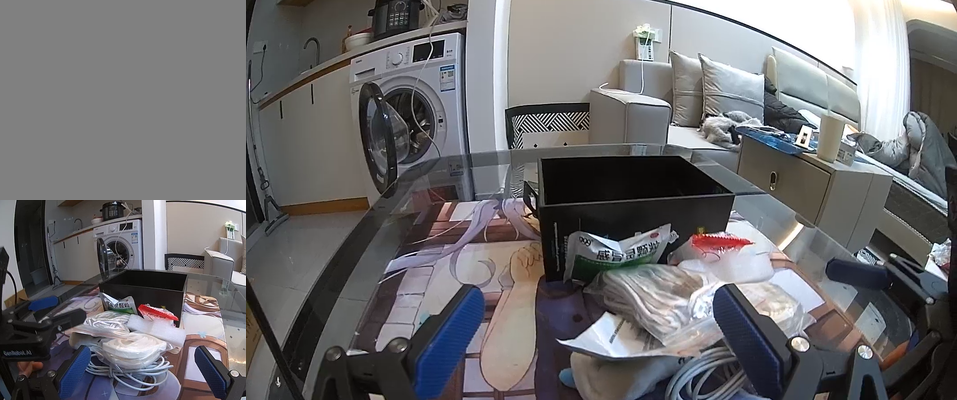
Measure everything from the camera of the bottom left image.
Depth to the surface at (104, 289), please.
Roughly 26.8 centimeters from the viewpoint.
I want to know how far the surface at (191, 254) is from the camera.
About 141.2 centimeters from the camera.
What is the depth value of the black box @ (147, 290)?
I'd estimate 21.2 centimeters.
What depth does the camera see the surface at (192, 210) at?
The surface at (192, 210) sits about 112.8 centimeters away.
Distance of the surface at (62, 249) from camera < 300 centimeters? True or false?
true
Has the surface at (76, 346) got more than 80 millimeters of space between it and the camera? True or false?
true
